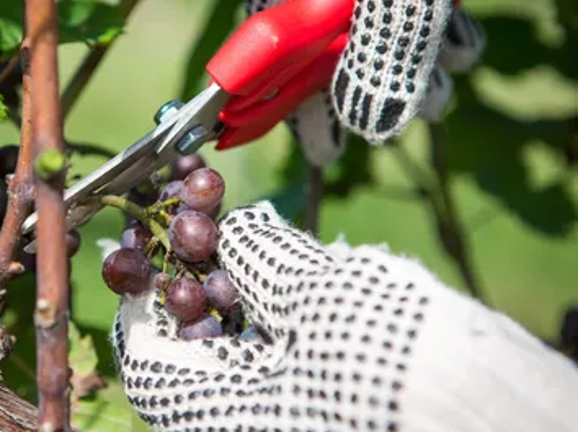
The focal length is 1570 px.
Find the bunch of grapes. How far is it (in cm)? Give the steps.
Position in the image: (185, 253)
Edge pixels: (172, 163), (193, 338)
Span in pixels = √((193 - 172)² + (338 - 163)²) = 176 px
Physical span ≈ 6.2 cm
Distance = focal length · physical span / span in pixels = 1570 · 6.2 / 176 = 55.3 cm
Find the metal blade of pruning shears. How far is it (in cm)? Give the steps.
Position in the image: (142, 157)
Edge pixels: (25, 242), (227, 95)
Span in pixels = √((227 - 25)² + (242 - 95)²) = 250 px
Physical span ≈ 9.1 cm
Distance = focal length · physical span / span in pixels = 1570 · 9.1 / 250 = 57.1 cm
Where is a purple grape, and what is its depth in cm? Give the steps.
Position in the image: (193, 237)
Edge pixels: (178, 216), (208, 256)
Span in pixels = √((208 - 178)² + (256 - 216)²) = 50 px
Physical span ≈ 1.8 cm
Distance = focal length · physical span / span in pixels = 1570 · 1.8 / 50 = 56.5 cm
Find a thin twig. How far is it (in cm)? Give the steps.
Position in the image: (451, 214)
Edge pixels: (430, 124), (475, 297)
Span in pixels = √((475 - 430)² + (297 - 124)²) = 179 px
Physical span ≈ 10.2 cm
Distance = focal length · physical span / span in pixels = 1570 · 10.2 / 179 = 89.5 cm
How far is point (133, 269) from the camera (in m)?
0.553
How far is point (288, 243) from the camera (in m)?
0.538
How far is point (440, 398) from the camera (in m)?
0.471
